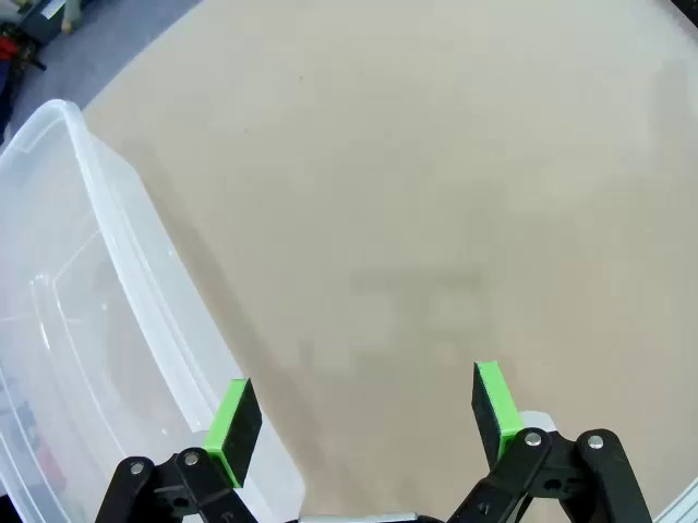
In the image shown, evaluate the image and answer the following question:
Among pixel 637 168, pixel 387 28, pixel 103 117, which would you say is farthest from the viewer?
pixel 103 117

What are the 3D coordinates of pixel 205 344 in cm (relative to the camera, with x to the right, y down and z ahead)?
(-8.7, 4.7, 22.6)

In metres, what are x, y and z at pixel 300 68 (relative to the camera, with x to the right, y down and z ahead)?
(-0.037, -0.155, 0.279)

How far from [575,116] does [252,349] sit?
0.927ft

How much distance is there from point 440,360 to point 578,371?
9.4cm

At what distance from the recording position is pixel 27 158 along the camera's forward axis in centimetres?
21.0

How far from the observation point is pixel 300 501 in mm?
227

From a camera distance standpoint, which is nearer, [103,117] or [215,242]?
[215,242]

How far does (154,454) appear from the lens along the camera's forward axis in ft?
0.852

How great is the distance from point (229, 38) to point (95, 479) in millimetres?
412

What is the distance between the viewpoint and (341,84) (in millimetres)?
271

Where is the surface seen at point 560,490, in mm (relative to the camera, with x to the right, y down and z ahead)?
(57, 60, 84)

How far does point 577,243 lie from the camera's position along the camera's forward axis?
230 mm

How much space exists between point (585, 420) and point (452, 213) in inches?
6.51

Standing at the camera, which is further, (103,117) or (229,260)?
(103,117)

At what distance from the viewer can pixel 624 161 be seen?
0.752 ft

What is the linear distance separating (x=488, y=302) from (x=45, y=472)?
0.443 metres

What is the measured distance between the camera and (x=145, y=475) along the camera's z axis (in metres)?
0.085

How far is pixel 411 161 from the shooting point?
0.837 feet

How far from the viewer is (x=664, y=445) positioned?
0.199 m

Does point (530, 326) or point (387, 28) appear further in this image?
point (387, 28)

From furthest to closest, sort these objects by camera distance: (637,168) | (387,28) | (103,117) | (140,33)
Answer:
(140,33)
(103,117)
(387,28)
(637,168)

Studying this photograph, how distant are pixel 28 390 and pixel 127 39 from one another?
1.432m
